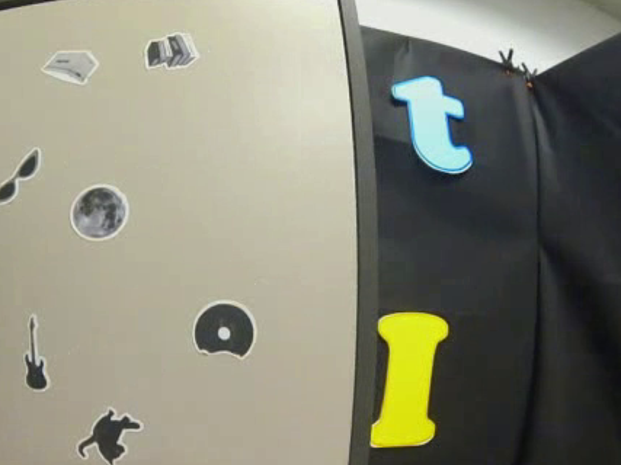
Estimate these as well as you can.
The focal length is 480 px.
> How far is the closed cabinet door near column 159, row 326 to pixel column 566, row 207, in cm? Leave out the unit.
98.9
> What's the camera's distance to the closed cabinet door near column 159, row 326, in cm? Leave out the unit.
31.8
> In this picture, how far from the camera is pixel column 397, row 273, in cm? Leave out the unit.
93.1
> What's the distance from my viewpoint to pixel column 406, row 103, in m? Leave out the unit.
1.021
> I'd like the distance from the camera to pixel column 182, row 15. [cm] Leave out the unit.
37.5
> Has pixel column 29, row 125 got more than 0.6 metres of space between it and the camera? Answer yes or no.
no
